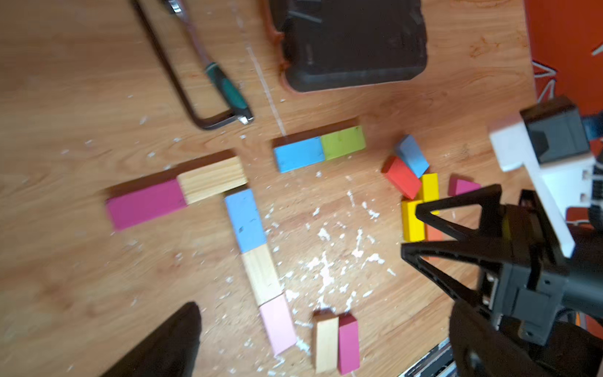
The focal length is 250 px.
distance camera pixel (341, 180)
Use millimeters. Seen from the camera, pixel (341, 180) lies at a depth of 325 millimeters.
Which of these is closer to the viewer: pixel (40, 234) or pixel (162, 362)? Comparing pixel (40, 234) and pixel (162, 362), the smaller distance from the camera belongs to pixel (162, 362).
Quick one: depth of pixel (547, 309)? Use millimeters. Along the camera's viewing axis, pixel (547, 309) is 164 millimeters out.
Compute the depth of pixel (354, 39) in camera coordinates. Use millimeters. The depth of pixel (354, 39) is 258 millimeters.
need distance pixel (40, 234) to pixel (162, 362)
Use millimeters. The straight-line distance between pixel (40, 234) and pixel (162, 362) is 236 millimeters.
